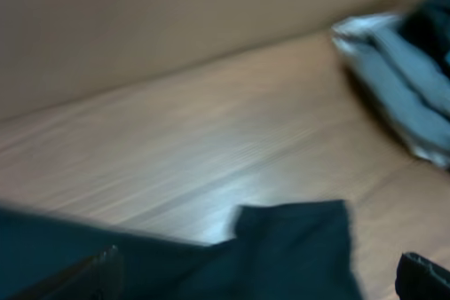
- I need to know whether the black fabric @ (272,274) is less than 0.15 meters from the hand's fingertips. Write 1 for yes and 0 for no.
- 0
